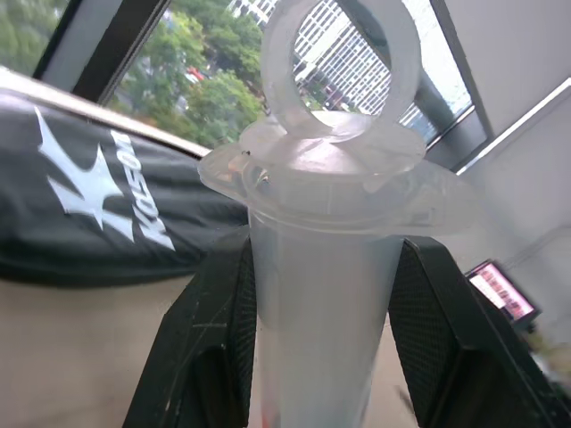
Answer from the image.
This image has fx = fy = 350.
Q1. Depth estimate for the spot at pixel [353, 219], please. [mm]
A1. 69 mm

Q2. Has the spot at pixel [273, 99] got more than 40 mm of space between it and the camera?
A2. Yes

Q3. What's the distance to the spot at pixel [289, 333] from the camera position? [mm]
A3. 87 mm

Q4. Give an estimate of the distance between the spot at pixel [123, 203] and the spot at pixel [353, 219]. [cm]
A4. 32.2 cm

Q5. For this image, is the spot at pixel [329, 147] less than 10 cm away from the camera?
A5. Yes

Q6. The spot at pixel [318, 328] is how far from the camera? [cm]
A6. 8.3 cm

